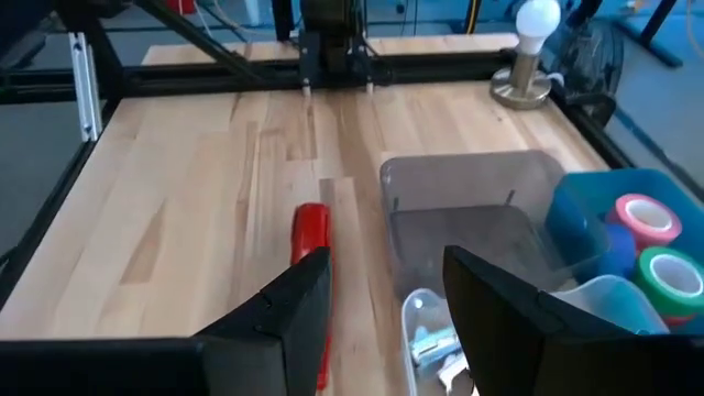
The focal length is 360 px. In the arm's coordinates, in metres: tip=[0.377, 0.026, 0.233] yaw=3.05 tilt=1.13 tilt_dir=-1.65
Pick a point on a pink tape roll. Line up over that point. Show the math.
Pink tape roll: at (648, 217)
Going straight down, the gripper lands: below the picture
Offset right in the picture: about 0.294 m
Offset up in the picture: about 0.187 m
Picture right, in the arm's axes = (cos(yaw), sin(yaw)) = (cos(3.05), sin(3.05)) = (-0.996, 0.091)
Picture up, in the arm's axes = (-sin(yaw), cos(yaw)) = (-0.091, -0.996)
Move = offset right * picture right + offset up * picture up = 0.294 * (-0.996, 0.091) + 0.187 * (-0.091, -0.996) = (-0.310, -0.159) m
Target = tip + move = (0.377, 0.026) + (-0.310, -0.159) = (0.067, -0.133) m
Distance to move = sqrt((-0.310)^2 + (-0.159)^2) = 0.348 m
Lined up to begin with (within 0.02 m)? 0.348 >= 0.02, so no
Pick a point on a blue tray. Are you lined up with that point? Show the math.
Blue tray: at (590, 220)
Going straight down, the gripper lands: below the picture
Offset right in the picture: about 0.209 m
Offset up in the picture: about 0.161 m
Picture right, in the arm's axes = (cos(yaw), sin(yaw)) = (cos(3.05), sin(3.05)) = (-0.996, 0.091)
Picture up, in the arm's axes = (-sin(yaw), cos(yaw)) = (-0.091, -0.996)
Move = offset right * picture right + offset up * picture up = 0.209 * (-0.996, 0.091) + 0.161 * (-0.091, -0.996) = (-0.223, -0.141) m
Target = tip + move = (0.377, 0.026) + (-0.223, -0.141) = (0.154, -0.115) m
Distance to move = sqrt((-0.223)^2 + (-0.141)^2) = 0.264 m
Lined up (within 0.02 m)? 0.264 >= 0.02, so no
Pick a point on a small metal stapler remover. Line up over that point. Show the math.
Small metal stapler remover: at (431, 341)
Going straight down, the gripper lands: below the picture
Offset right in the picture: about 0.048 m
Offset up in the picture: about 0.064 m
Picture right, in the arm's axes = (cos(yaw), sin(yaw)) = (cos(3.05), sin(3.05)) = (-0.996, 0.091)
Picture up, in the arm's axes = (-sin(yaw), cos(yaw)) = (-0.091, -0.996)
Move = offset right * picture right + offset up * picture up = 0.048 * (-0.996, 0.091) + 0.064 * (-0.091, -0.996) = (-0.054, -0.059) m
Target = tip + move = (0.377, 0.026) + (-0.054, -0.059) = (0.323, -0.033) m
Distance to move = sqrt((-0.054)^2 + (-0.059)^2) = 0.080 m
Lined up to begin with (within 0.02 m)? 0.080 >= 0.02, so no
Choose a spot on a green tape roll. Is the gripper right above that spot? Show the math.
Green tape roll: at (670, 275)
Going straight down, the gripper lands: below the picture
Offset right in the picture: about 0.278 m
Offset up in the picture: about 0.118 m
Picture right, in the arm's axes = (cos(yaw), sin(yaw)) = (cos(3.05), sin(3.05)) = (-0.996, 0.091)
Picture up, in the arm's axes = (-sin(yaw), cos(yaw)) = (-0.091, -0.996)
Move = offset right * picture right + offset up * picture up = 0.278 * (-0.996, 0.091) + 0.118 * (-0.091, -0.996) = (-0.288, -0.092) m
Target = tip + move = (0.377, 0.026) + (-0.288, -0.092) = (0.089, -0.066) m
Distance to move = sqrt((-0.288)^2 + (-0.092)^2) = 0.302 m
Lined up (within 0.02 m)? 0.302 >= 0.02, so no
